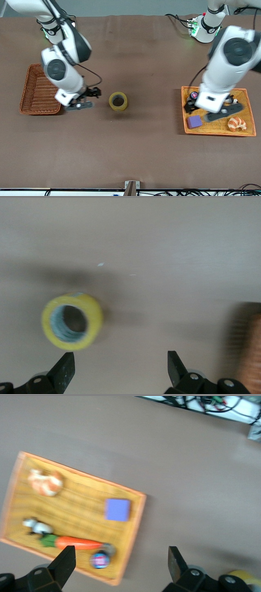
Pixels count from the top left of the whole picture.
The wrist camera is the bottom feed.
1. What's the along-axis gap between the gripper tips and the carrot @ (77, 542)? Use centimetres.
32.6 centimetres or so.
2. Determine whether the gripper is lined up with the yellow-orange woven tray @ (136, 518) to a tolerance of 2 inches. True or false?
true
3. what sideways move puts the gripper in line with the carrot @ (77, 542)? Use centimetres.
Something like 16.2 centimetres to the left.
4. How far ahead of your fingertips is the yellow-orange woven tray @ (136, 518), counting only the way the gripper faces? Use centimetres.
Looks like 27.8 centimetres.
